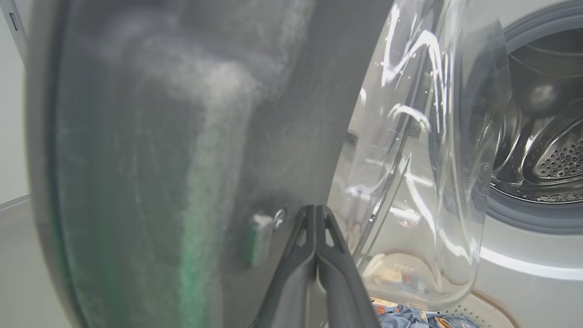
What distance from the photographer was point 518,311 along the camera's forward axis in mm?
439

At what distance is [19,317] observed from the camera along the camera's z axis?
500 mm

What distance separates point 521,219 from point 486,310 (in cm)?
19.3

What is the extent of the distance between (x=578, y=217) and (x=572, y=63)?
1.069ft

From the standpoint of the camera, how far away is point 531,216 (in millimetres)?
390

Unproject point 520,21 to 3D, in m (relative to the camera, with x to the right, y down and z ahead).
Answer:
(0.298, -0.188, 0.317)

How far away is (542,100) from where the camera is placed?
0.531m

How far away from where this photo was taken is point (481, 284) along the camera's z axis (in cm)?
46.5

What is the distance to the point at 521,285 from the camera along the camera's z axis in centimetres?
41.9

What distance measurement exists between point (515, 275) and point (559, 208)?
5.32 inches

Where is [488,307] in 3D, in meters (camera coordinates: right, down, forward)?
(0.364, 0.266, 0.459)

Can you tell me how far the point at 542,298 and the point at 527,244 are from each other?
9.7 centimetres

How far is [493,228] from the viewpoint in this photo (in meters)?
0.436

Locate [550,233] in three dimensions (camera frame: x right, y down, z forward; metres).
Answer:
(0.409, 0.110, 0.382)

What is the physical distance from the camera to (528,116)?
0.568 m

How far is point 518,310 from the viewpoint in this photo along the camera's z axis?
1.436ft
